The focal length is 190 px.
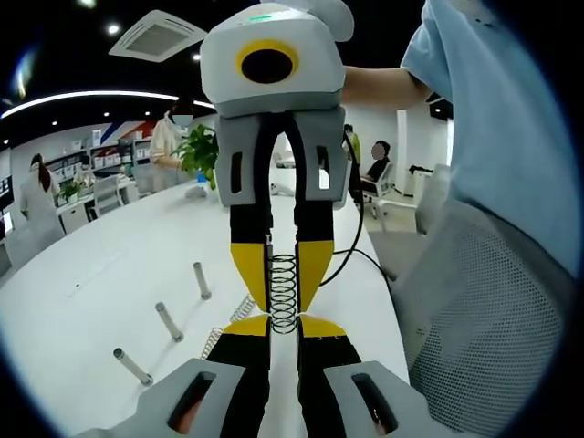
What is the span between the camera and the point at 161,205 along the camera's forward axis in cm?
75.1

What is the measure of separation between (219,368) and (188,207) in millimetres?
758

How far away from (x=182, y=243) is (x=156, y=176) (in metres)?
1.197

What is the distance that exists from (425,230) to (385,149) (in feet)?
6.017

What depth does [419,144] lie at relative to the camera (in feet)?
11.071

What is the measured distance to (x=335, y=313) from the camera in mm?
227

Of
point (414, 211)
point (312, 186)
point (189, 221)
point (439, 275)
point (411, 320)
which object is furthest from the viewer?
point (414, 211)

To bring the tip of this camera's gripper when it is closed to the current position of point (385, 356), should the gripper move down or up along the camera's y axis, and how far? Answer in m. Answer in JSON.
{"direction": "down", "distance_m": 0.082}

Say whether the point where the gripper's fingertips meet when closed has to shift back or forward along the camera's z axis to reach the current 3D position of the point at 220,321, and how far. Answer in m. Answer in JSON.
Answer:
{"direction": "forward", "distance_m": 0.098}

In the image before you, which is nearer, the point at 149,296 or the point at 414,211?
the point at 149,296

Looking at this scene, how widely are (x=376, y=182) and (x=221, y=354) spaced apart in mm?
2710

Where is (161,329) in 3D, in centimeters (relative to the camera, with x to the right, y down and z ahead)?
(-16.3, 13.2, 18.5)

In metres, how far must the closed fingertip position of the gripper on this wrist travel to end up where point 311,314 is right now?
0.128

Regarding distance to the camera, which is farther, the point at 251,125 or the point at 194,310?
the point at 194,310

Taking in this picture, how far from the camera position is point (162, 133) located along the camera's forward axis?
112.5 cm

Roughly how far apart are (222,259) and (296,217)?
0.933 ft

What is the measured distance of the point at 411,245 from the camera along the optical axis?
0.920 meters

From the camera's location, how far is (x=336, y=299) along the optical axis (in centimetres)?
25.1

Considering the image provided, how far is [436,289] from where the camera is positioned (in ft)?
0.637

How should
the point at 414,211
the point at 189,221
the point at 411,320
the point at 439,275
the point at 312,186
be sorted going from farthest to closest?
the point at 414,211
the point at 189,221
the point at 411,320
the point at 439,275
the point at 312,186

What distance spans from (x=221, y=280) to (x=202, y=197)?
66.0 cm

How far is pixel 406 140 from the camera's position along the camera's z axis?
11.242ft

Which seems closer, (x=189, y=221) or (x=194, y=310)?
(x=194, y=310)

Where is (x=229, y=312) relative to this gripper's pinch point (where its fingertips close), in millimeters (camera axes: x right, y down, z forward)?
(-80, 53, 114)

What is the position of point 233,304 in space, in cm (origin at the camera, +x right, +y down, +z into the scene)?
(-7.4, 10.6, 24.5)

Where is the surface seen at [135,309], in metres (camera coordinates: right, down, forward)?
(-0.230, 0.124, 0.205)

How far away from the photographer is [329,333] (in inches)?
3.17
